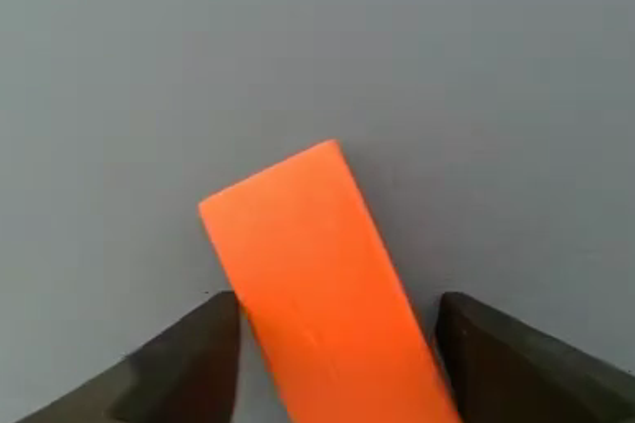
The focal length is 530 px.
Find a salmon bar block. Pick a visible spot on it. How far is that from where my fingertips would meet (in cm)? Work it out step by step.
Where the fingertips would meet: pixel (340, 319), depth ≈ 11.0 cm
Salmon bar block: pixel (299, 248), depth ≈ 9.3 cm
Ahead = object depth - fingertip depth = 9.3 - 11.0 = -1.7 cm
Right of the fingertips ≈ -0.9 cm
Down from the fingertips ≈ -1.5 cm
Distance = √(ahead² + right² + down²) = √((-1.7)² + (-0.9)² + (-1.5)²) = 2.4 cm
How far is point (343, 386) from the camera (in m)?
0.10
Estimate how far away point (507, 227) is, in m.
0.10
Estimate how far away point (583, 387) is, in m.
0.07
